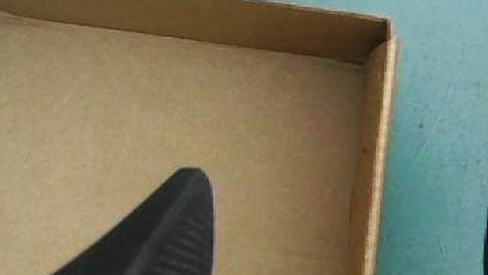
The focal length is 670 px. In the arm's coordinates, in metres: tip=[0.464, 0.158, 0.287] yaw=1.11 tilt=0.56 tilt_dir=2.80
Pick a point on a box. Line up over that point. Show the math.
Box: at (110, 100)
Spot straight below the gripper: (370, 192)
Offset right in the image ≈ -0.124 m
Offset up in the image ≈ 0.039 m
Image right, in the arm's axes = (cos(yaw), sin(yaw)) = (cos(1.11), sin(1.11)) = (0.445, 0.896)
Image up, in the arm's axes = (-sin(yaw), cos(yaw)) = (-0.896, 0.445)
Move = offset right * image right + offset up * image up = -0.124 * (0.445, 0.896) + 0.039 * (-0.896, 0.445) = (-0.090, -0.094) m
Target = tip + move = (0.464, 0.158) + (-0.090, -0.094) = (0.374, 0.064) m
Distance to move = sqrt((-0.090)^2 + (-0.094)^2) = 0.130 m
Lined up to begin with (within 0.02 m)? 0.130 >= 0.02, so no
